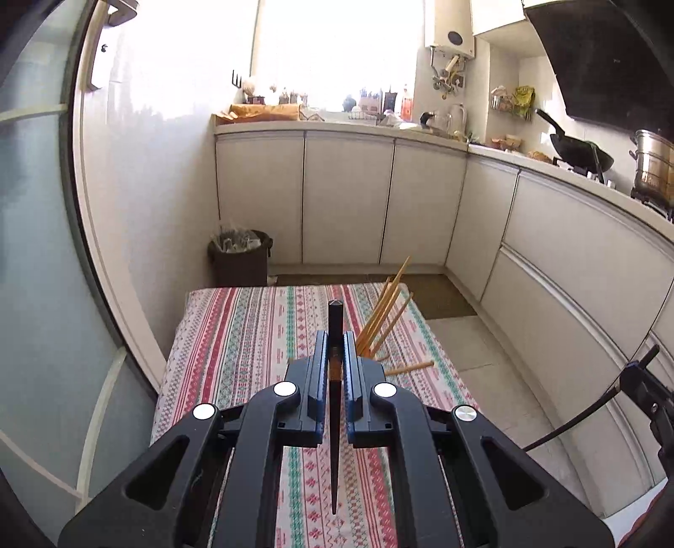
Tell me how far it is between the point at (224, 89) and the point at (395, 366). Answer in centimeters. Reply in plain English.
The vector from the point at (224, 89) to the point at (395, 366) has a length of 132.4 centimeters.

Is the point at (382, 384) nearer the camera than the point at (330, 256), or is it the reverse? Reply in plain English.
Looking at the point at (382, 384) and the point at (330, 256), the camera sits closer to the point at (382, 384).

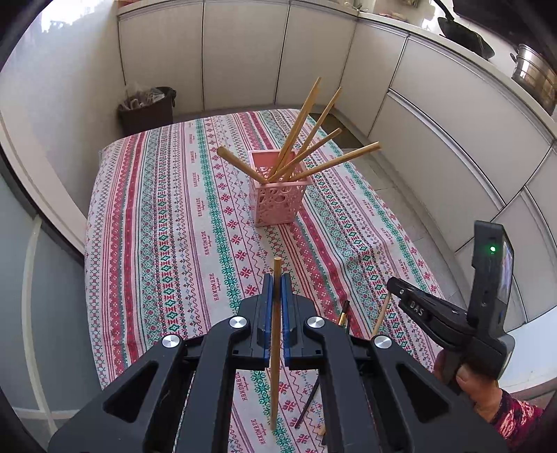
Tell me how far it is between the point at (323, 200) and the point at (165, 142). Answer in centimeters. Reply in plain English.
The vector from the point at (323, 200) to the point at (165, 142) has a length of 38.8 centimeters.

Is the point at (174, 269) nearer the camera than the point at (329, 115), or is it the reverse? Reply in plain English.
Looking at the point at (174, 269) and the point at (329, 115), the camera sits closer to the point at (174, 269).

